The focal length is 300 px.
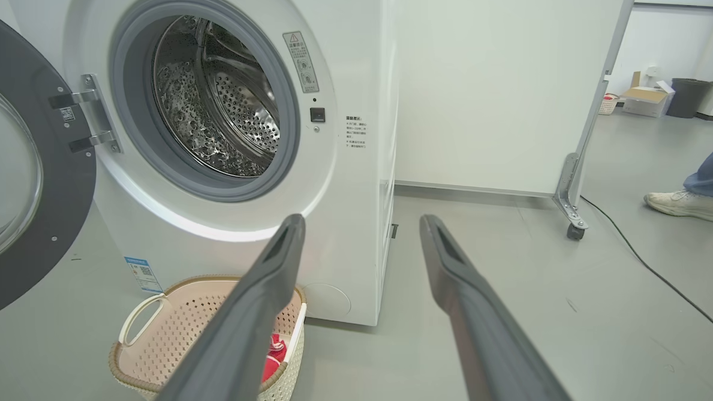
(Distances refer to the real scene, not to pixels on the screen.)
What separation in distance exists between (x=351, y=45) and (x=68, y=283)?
98.8cm

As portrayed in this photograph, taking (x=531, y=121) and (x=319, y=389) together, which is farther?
(x=531, y=121)

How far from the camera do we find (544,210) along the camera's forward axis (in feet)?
3.62

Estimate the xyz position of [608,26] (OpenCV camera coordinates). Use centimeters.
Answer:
(70.8, -49.2, 82.9)

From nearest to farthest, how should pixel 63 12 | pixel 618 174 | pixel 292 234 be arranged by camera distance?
pixel 292 234
pixel 63 12
pixel 618 174

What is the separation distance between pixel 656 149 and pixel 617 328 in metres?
1.76

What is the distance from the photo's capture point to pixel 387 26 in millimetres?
395

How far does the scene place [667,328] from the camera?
2.033 ft

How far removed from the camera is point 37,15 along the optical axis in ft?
1.39

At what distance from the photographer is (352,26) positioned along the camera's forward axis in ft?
1.23

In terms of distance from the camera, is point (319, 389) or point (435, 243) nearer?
point (435, 243)

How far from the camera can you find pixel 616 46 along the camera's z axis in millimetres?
846

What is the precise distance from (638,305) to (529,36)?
78.5 centimetres

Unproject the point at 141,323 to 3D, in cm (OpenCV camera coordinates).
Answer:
(-39.3, 22.5, 50.5)

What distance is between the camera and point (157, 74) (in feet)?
1.80

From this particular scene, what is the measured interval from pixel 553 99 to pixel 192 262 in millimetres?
1110

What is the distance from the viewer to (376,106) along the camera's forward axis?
410 millimetres
